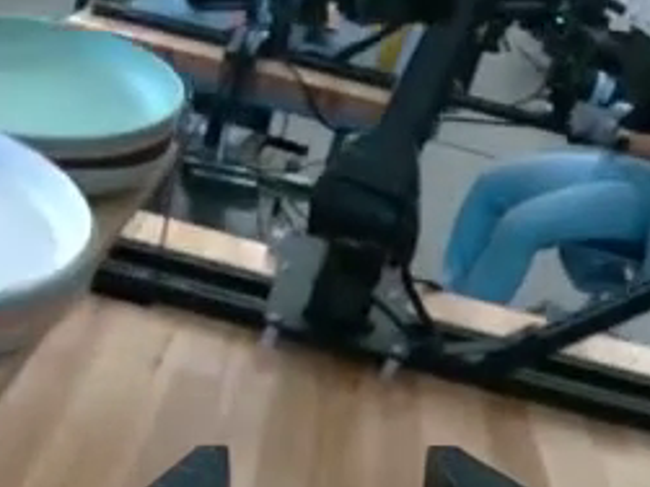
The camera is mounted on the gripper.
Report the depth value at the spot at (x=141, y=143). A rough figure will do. Depth: 51 centimeters.
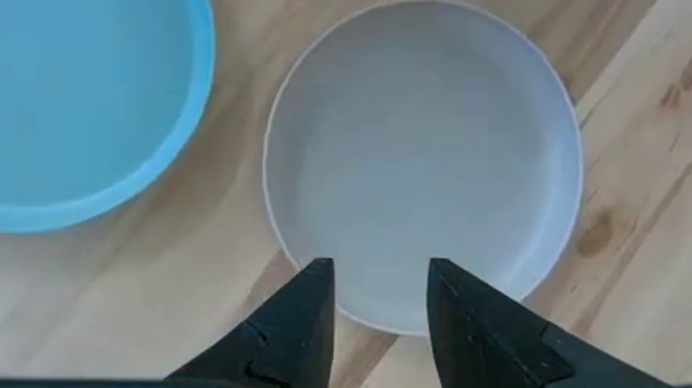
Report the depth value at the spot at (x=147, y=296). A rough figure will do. Depth: 27 centimeters.
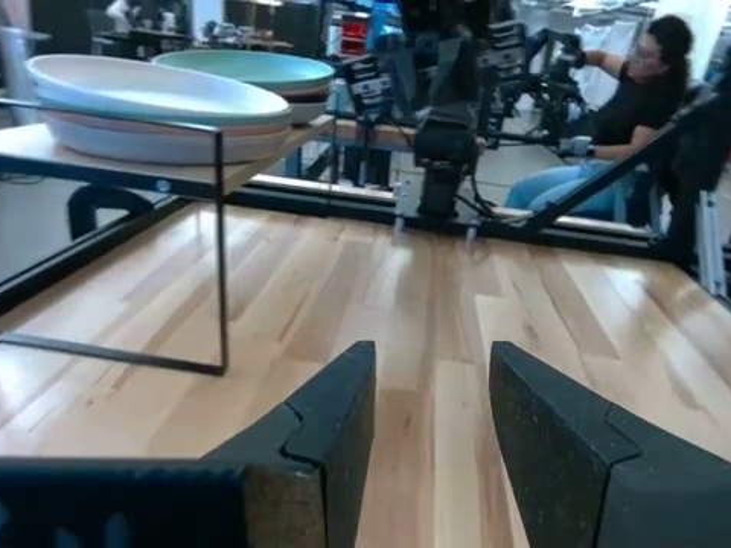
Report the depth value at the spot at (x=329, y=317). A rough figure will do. Depth: 48 centimeters.
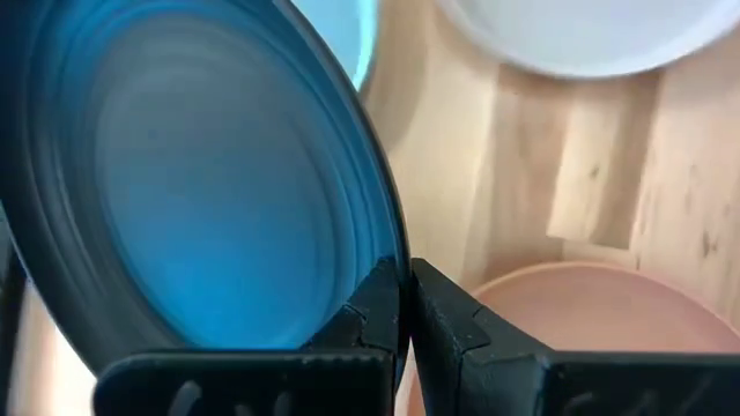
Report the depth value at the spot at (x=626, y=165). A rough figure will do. Depth: 21 centimeters.
